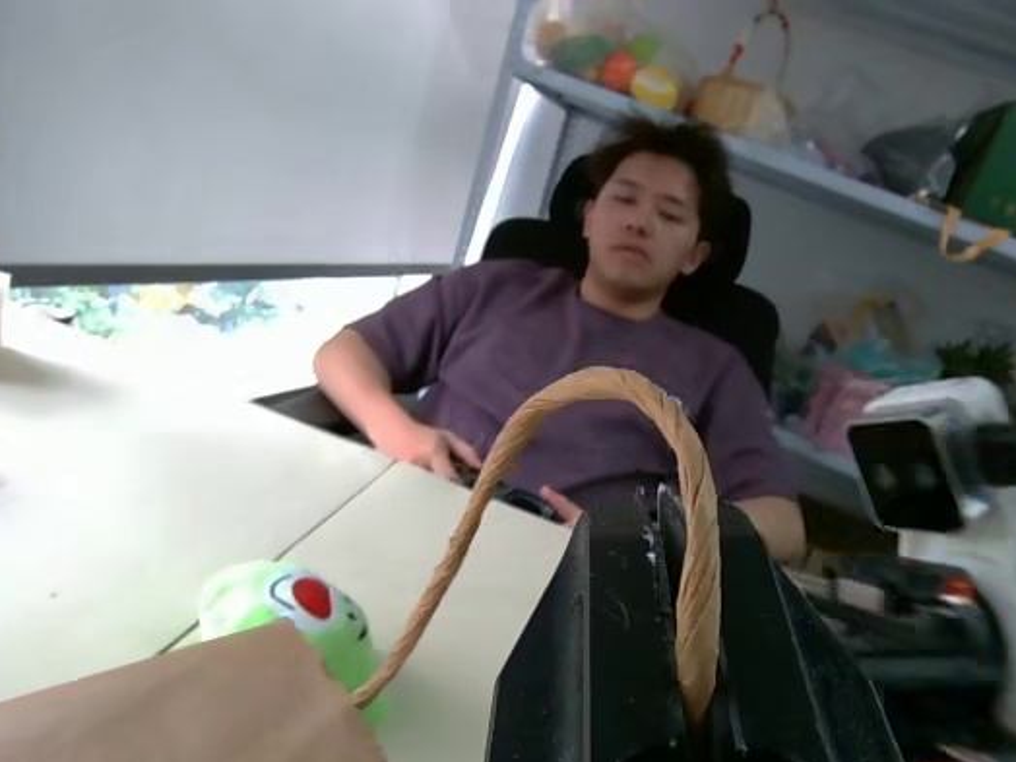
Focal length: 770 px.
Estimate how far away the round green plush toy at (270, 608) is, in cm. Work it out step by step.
Actual size ~ 8.7 cm
Edges: (205, 586), (371, 644)
Size in pixels = sqrt((371 - 205)**2 + (644 - 586)**2) = 176 px
Depth = focal length * actual size / size in pixels = 770 * 8.7 / 176 = 38.1 cm
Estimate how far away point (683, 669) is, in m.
0.06
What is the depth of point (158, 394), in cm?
62.8
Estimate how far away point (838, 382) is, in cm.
146.5
